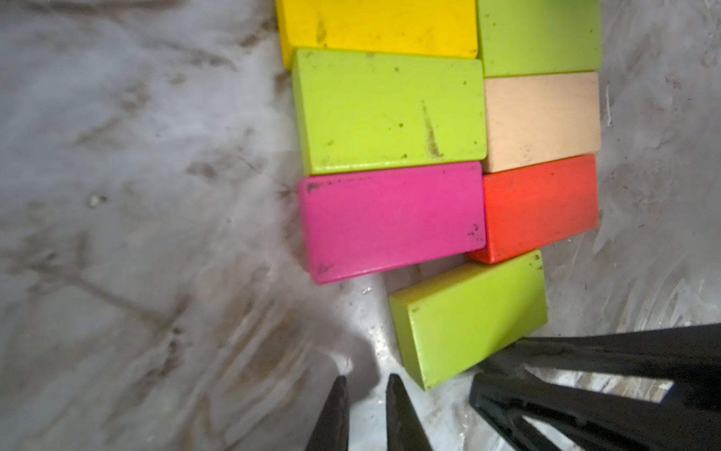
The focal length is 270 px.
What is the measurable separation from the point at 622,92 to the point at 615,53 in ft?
0.058

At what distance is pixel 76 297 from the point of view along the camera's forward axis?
0.231 feet

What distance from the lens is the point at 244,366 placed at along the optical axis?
0.084 metres

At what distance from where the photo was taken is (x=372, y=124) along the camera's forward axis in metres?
0.078

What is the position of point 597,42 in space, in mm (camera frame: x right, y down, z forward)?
(92, -66, 105)

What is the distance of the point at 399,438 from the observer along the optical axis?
0.065m

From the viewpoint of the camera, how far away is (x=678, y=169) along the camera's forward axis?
15.6cm

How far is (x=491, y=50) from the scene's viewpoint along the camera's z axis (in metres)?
0.089

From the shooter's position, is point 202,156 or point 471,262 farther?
point 471,262

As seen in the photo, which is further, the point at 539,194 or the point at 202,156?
the point at 539,194

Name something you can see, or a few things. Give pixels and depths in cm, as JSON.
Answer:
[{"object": "magenta block", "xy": [392, 222], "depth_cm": 8.1}]

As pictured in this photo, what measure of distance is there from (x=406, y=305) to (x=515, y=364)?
56mm

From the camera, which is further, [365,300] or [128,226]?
[365,300]

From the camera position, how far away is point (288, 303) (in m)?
0.088

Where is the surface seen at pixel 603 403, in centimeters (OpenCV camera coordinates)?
(6.9, 4.7, 7.4)

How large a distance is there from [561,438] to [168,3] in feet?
0.756

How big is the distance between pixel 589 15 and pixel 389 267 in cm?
11.7

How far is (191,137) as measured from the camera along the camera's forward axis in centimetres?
7.7
